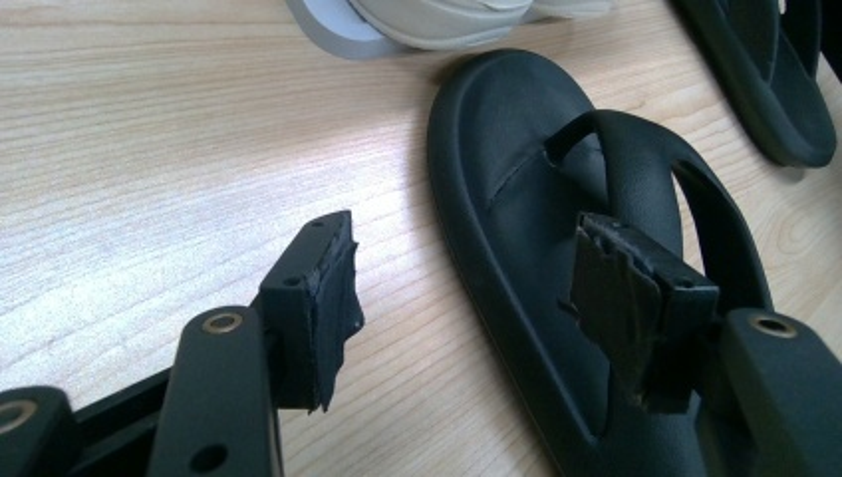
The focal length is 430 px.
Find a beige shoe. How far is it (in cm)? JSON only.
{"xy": [427, 24], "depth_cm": 17.6}
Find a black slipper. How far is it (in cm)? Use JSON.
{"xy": [519, 173], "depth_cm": 19.2}
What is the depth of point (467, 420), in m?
0.163
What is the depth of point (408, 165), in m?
0.187
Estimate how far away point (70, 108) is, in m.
0.139
